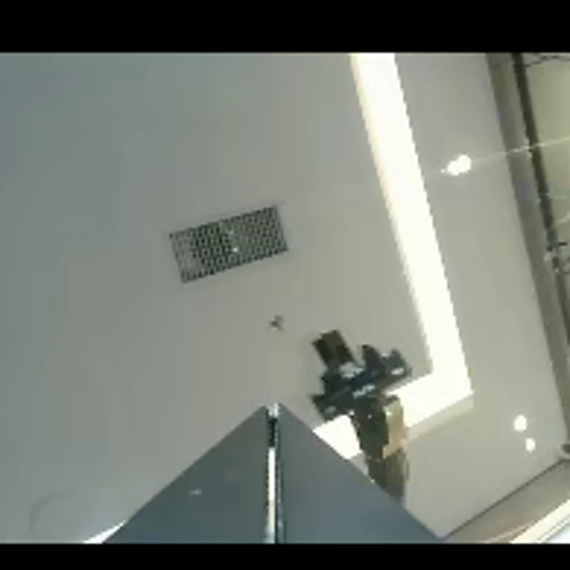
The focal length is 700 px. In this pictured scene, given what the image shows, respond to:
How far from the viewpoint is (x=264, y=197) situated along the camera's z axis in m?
0.475

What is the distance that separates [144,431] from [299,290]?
0.466 ft

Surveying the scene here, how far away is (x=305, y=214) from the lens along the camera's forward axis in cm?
49.0

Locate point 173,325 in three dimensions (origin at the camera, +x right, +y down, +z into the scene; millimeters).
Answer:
(-69, 26, 436)

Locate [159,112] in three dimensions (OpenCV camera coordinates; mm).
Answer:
(-78, -107, 439)

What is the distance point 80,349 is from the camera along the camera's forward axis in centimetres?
40.5

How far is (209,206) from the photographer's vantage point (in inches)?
17.83

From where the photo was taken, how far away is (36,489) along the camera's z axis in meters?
0.388

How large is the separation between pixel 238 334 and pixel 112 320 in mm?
85

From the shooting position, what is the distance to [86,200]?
0.412 m

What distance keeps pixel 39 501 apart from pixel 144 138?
0.732 ft

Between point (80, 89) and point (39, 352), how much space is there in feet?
0.512

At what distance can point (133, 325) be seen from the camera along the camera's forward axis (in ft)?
1.385

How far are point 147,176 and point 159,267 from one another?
56mm

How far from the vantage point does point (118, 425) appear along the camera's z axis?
41.4cm

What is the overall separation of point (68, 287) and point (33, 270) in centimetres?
2.2

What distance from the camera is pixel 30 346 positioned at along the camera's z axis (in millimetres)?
391

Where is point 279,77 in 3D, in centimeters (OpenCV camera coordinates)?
(-0.4, -14.2, 48.6)
